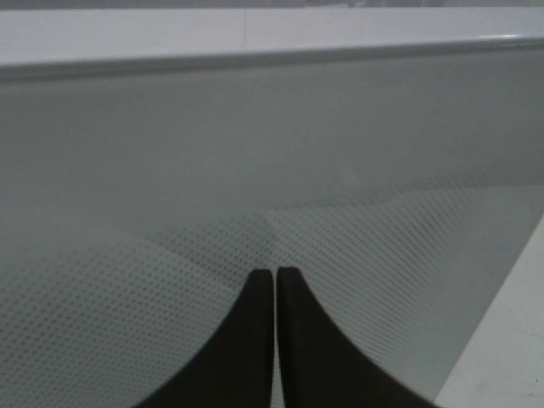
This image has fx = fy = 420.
In this image, the depth of the spot at pixel (x=295, y=320) is roughly 8.8 cm.
Looking through the camera, the spot at pixel (x=206, y=184) is about 11.1 cm away.
From the look of it, the spot at pixel (x=261, y=385) is 6.7 cm from the camera.
Of the spot at pixel (x=218, y=385) and the spot at pixel (x=240, y=194), nearest the camera position is the spot at pixel (x=218, y=385).
